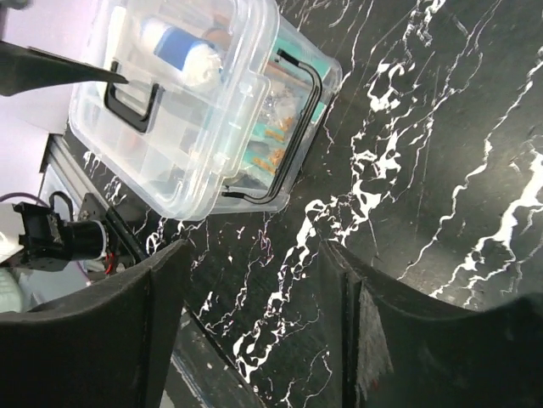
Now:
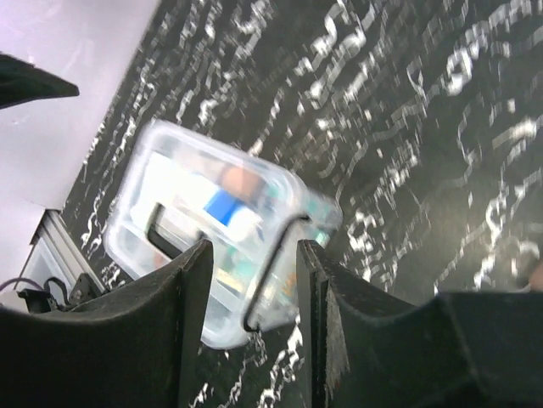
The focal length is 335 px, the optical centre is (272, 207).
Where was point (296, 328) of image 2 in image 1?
[306, 220]
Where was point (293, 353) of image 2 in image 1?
[303, 248]
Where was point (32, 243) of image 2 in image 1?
[42, 171]
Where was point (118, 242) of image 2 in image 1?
[85, 127]
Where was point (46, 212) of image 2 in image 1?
[50, 136]
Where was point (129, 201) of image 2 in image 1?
hidden
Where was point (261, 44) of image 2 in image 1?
out of view
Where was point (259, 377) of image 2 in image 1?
[265, 280]
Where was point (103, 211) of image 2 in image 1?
hidden
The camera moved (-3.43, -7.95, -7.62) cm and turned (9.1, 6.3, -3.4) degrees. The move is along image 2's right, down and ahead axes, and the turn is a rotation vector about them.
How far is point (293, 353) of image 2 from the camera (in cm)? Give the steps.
In image 1: (303, 248)
Lens distortion: small
Without the rotation = (303, 248) rotated by (-9.1, -6.3, 3.4) degrees = (262, 304)
Parallax in y = 304 − 353 = -49 px
Pixels from centre = 304 − 207 = 97 px
Depth = (focal length × move down − pixels from centre × move ahead) / parallax = (335 × (-7.95) − 97 × (-7.62)) / (-49) = (-2663.25 − (-739.14)) / (-49) = -1924.11 / (-49) = 39.3 cm
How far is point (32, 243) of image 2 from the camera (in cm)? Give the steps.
In image 1: (42, 171)
Lens distortion: small
Without the rotation = (42, 171) rotated by (-9.1, -6.3, 3.4) degrees = (-13, 208)
Parallax in x = -13 − 32 = -45 px
Pixels from centre = -13 − 272 = -285 px
Depth = (focal length × move right − pixels from centre × move ahead) / parallax = (335 × (-3.43) − (-285) × (-7.62)) / (-45) = (-1149.05 − 2171.7) / (-45) = -3320.75 / (-45) = 73.8 cm
